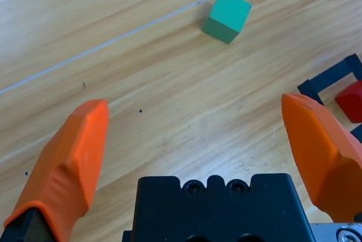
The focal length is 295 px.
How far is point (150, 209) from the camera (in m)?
0.07
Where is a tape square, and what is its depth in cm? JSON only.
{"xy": [328, 84], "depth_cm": 38.0}
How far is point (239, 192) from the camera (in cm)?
7.7
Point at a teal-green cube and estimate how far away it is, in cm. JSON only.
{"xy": [227, 17], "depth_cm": 33.1}
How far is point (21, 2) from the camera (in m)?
0.34
